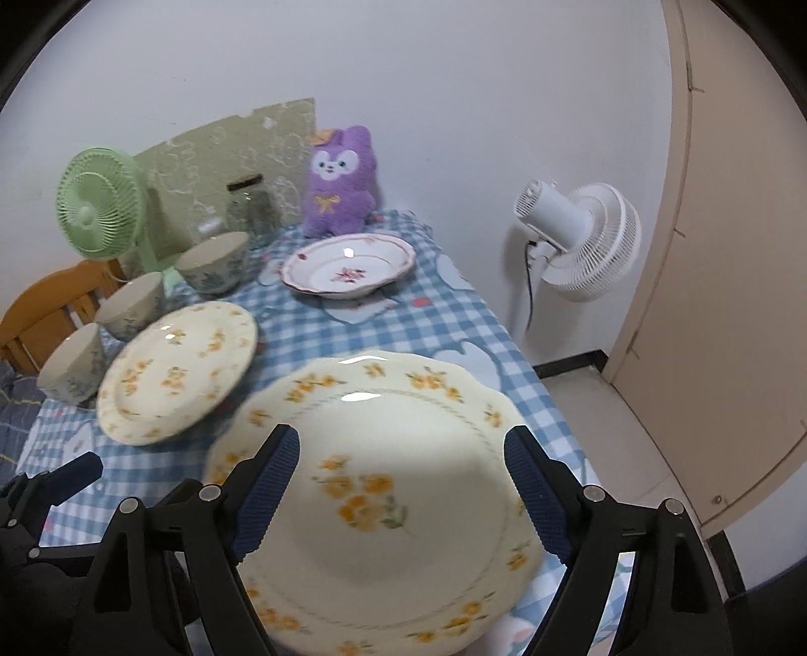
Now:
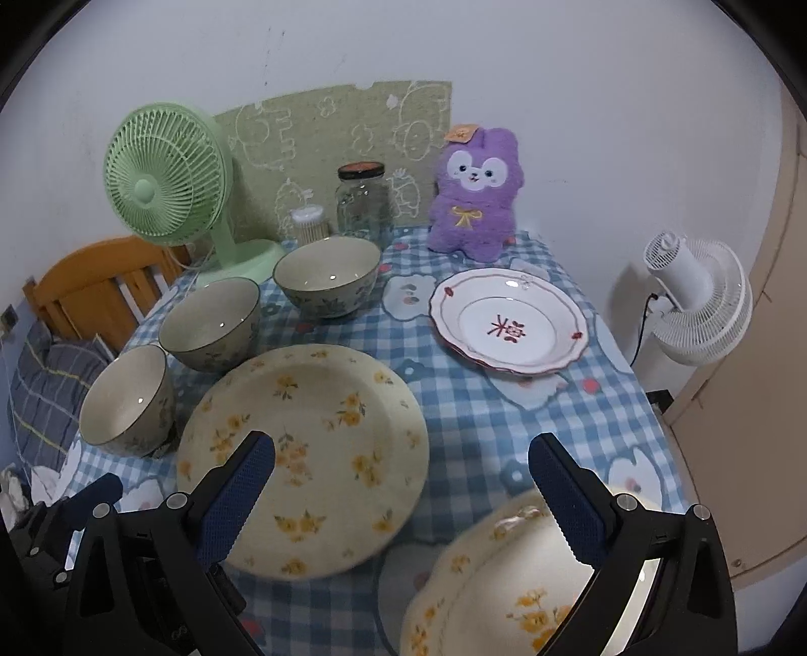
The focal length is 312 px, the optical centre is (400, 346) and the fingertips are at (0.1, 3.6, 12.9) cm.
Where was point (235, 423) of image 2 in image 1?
[141, 365]
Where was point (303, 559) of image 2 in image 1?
[159, 427]
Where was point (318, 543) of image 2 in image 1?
[169, 416]
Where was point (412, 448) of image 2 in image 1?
[242, 347]
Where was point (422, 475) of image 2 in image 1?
[245, 362]
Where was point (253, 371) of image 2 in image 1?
[156, 329]
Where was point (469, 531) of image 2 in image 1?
[265, 391]
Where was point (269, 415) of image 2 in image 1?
[164, 356]
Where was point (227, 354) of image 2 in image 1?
[140, 321]
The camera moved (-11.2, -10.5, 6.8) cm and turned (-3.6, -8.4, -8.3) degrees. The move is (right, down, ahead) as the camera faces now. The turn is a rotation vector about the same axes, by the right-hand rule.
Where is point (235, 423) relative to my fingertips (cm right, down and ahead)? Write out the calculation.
In image 1: (141, 365)
Lens distortion: too large to triangulate
Depth ≈ 24.2 cm
Right of the camera ≈ -14.7 cm
Down from the camera ≈ 6.8 cm
From the fingertips = (right, down, depth) - fingertips = (-14.7, 6.8, 24.2) - (0.1, 3.6, 12.9) = (-14.8, 3.2, 11.3) cm
Between the fingers? no
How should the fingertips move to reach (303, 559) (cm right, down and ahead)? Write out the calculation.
In image 1: (159, 427)
Lens distortion: too large to triangulate
Depth ≈ 15.1 cm
Right of the camera ≈ -5.9 cm
Down from the camera ≈ 13.0 cm
From the fingertips = (right, down, depth) - fingertips = (-5.9, 13.0, 15.1) - (0.1, 3.6, 12.9) = (-6.0, 9.4, 2.2) cm
Between the fingers? no
